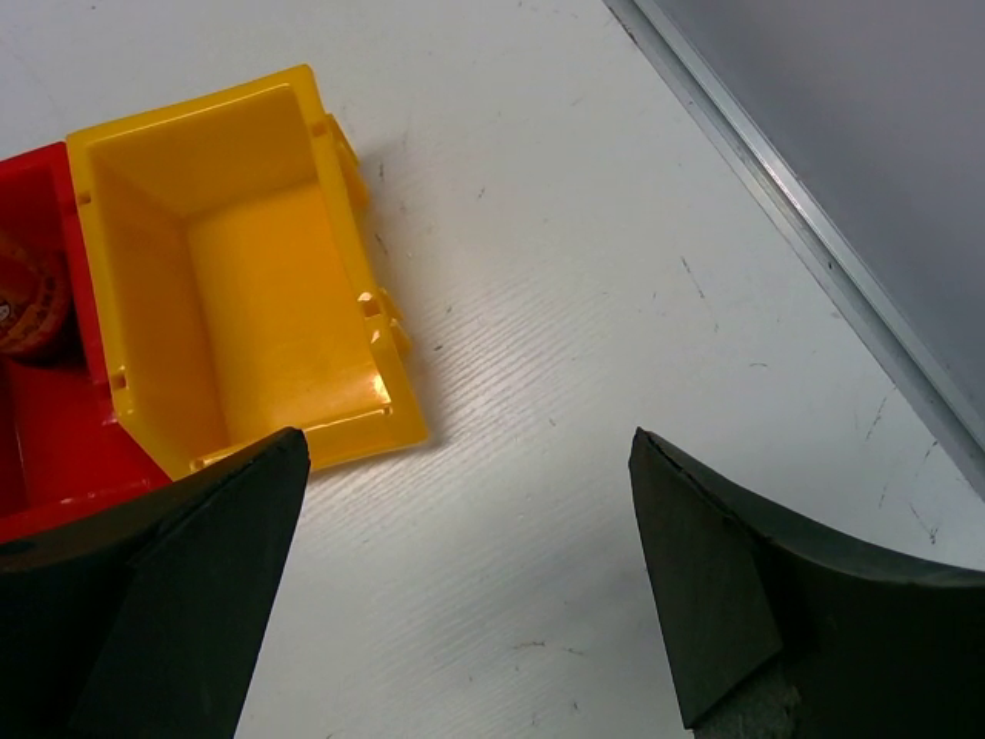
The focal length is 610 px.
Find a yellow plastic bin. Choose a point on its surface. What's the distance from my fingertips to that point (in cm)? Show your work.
Where the fingertips would meet: pixel (467, 445), depth ~ 14.9 cm
Yellow plastic bin: pixel (248, 322), depth ~ 33.9 cm
Ahead = object depth - fingertip depth = 33.9 - 14.9 = 19.0 cm
Right of the fingertips ~ -13.2 cm
Down from the fingertips ~ -4.8 cm
Distance = sqrt(ahead**2 + right**2 + down**2) = sqrt(19.0**2 + (-13.2)**2 + (-4.8)**2) = 23.6 cm
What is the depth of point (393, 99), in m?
0.357
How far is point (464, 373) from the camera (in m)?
0.329
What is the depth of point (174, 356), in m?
0.298
